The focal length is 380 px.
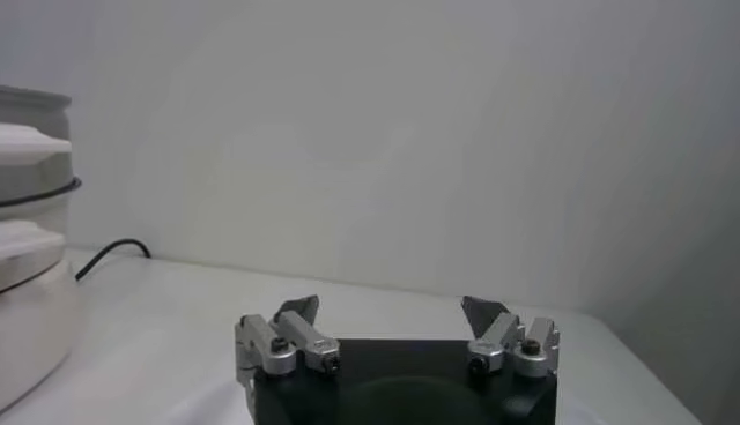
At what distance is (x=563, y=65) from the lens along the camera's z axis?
1.442ft

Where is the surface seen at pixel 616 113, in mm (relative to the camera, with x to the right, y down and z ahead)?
(285, -118, 441)

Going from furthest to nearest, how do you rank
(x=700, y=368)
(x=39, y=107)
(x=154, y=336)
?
(x=700, y=368) → (x=154, y=336) → (x=39, y=107)

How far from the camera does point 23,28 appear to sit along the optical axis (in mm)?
539

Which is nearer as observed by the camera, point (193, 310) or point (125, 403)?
point (125, 403)

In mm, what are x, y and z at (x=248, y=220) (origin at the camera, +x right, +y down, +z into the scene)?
(-181, 8, 542)

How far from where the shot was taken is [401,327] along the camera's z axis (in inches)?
17.03

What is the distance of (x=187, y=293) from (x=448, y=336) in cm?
32.1

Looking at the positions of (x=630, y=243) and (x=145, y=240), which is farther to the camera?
(x=145, y=240)

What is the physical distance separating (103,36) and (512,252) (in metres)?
0.633

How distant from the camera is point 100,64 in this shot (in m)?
0.531

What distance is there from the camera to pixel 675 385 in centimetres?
50.4

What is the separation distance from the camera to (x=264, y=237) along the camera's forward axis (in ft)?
1.783

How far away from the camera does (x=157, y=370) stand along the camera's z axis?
0.323m

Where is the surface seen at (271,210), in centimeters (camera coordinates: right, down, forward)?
(-14.5, -0.5, 53.3)

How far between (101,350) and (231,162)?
0.900ft

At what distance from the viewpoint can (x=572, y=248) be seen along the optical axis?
48.1cm

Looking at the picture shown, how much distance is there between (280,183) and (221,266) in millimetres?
160

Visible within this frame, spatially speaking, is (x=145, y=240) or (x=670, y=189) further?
(x=145, y=240)

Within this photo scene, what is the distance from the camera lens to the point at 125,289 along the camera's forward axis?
1.536ft

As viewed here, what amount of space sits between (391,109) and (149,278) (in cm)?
39.1

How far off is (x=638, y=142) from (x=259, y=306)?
1.614 ft

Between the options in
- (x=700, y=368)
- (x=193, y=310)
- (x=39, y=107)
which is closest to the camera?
(x=39, y=107)
